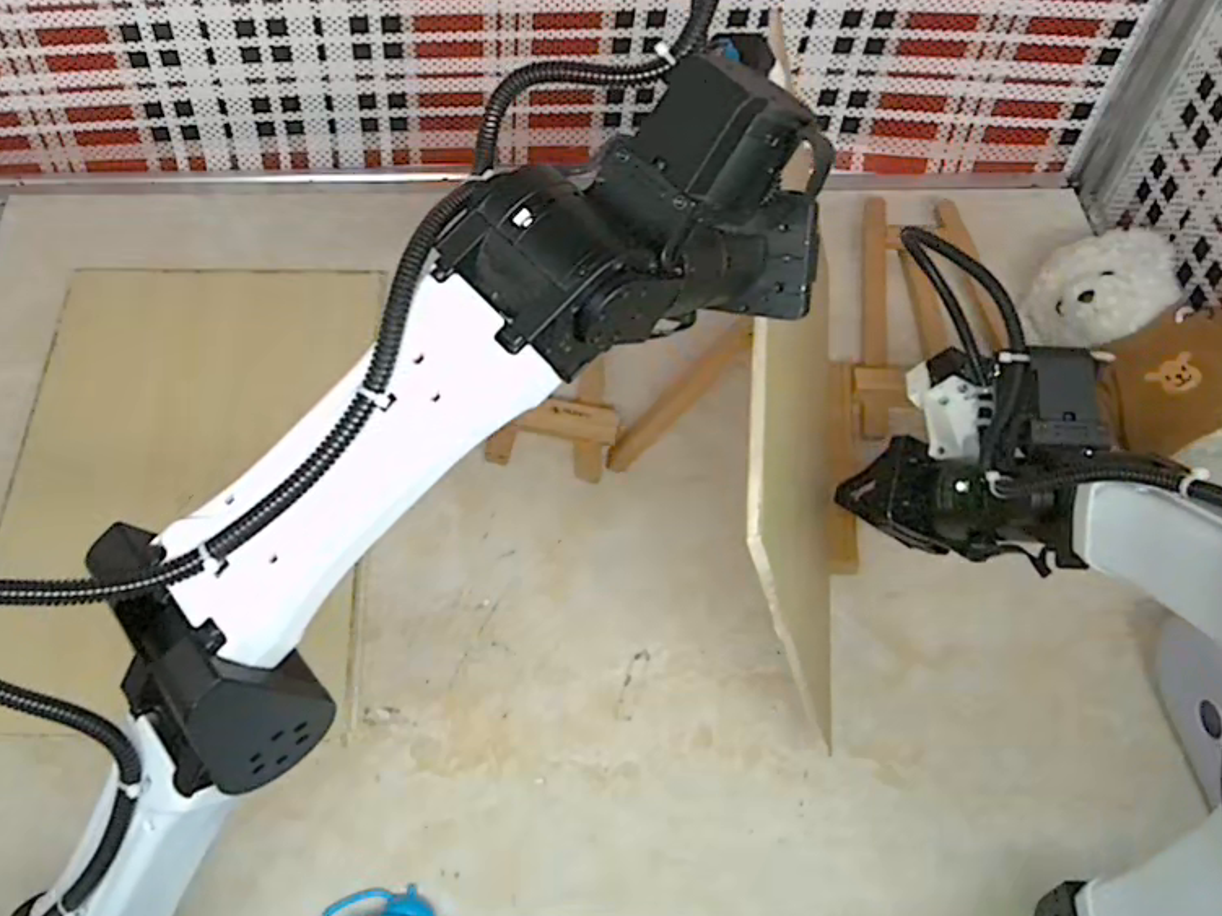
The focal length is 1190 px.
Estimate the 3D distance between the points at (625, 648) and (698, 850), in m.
0.150
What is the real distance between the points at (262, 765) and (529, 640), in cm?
42.5
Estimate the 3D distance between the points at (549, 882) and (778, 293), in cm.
46.2
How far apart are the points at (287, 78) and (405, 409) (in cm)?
77.1
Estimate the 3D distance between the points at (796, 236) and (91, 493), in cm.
63.9
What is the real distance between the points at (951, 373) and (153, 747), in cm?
61.5
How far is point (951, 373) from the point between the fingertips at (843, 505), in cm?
13.9
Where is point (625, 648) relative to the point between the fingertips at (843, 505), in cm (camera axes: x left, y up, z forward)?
17.5, -10.7, -2.3
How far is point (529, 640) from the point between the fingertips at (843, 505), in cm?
27.0
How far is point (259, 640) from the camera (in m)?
0.489
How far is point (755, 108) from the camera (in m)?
0.506
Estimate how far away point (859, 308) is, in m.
1.134
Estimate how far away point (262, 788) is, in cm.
54.6
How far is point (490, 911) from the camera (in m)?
0.805
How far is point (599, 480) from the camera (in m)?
1.010
